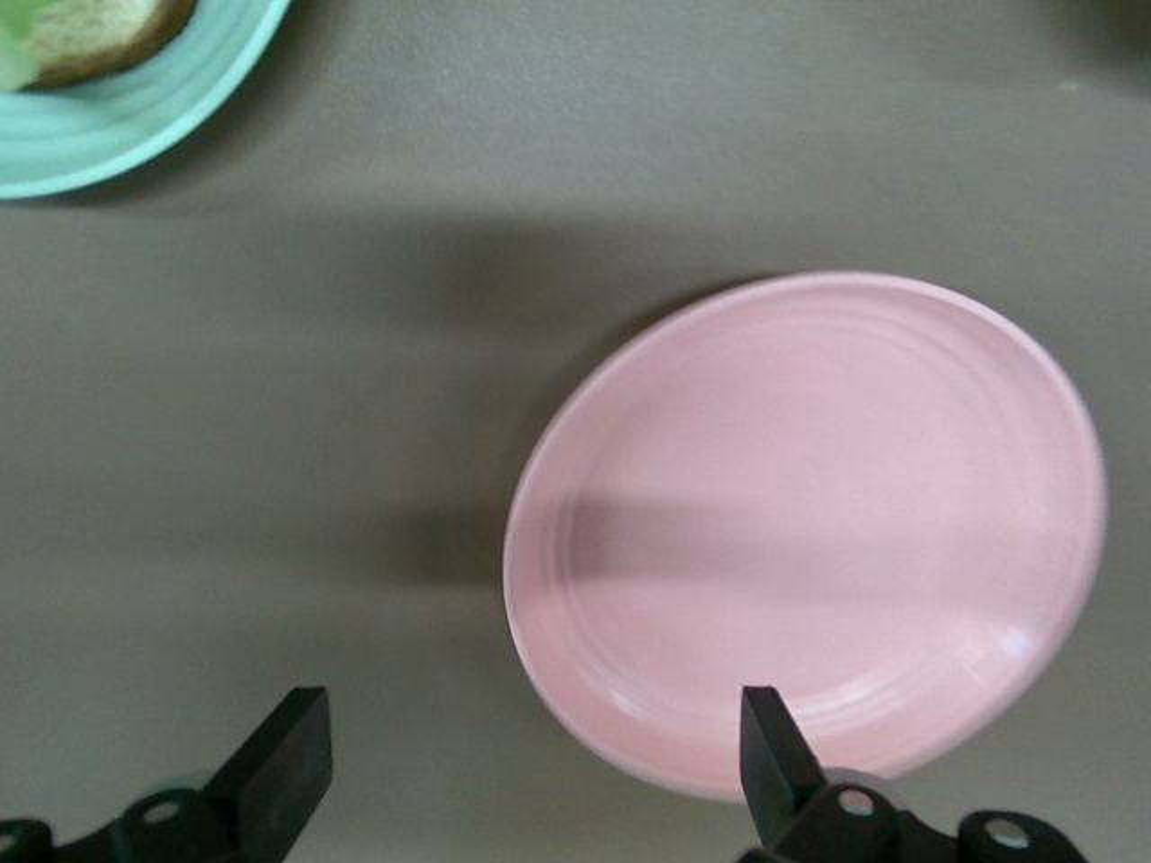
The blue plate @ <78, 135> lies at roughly 0.18m from the camera.
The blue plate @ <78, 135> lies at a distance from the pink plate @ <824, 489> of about 0.25m.
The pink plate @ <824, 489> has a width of 0.20m.
